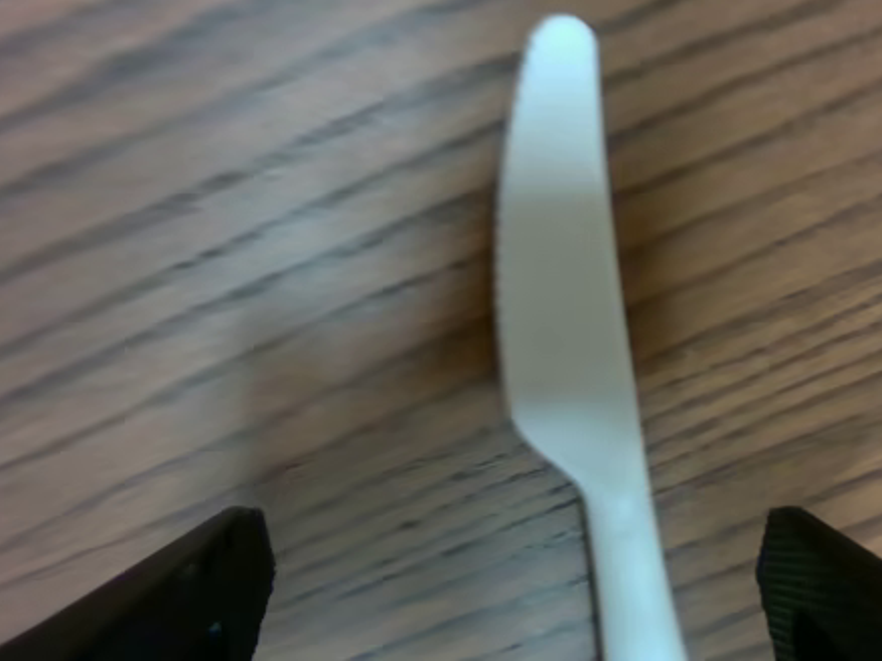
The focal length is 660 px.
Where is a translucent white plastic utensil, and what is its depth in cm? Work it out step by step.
Pixel: (562, 329)
Endpoints: (502, 355), (627, 337)
Size in pixels = sqrt((627 - 502)^2 + (355 - 337)^2) = 126 px
Physical size: about 2.3 cm
Depth = focal length * physical size / size in pixels = 660 * 2.3 / 126 = 12.0 cm
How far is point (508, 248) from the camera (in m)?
0.116
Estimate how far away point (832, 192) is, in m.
0.120
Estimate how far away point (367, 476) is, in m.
0.121
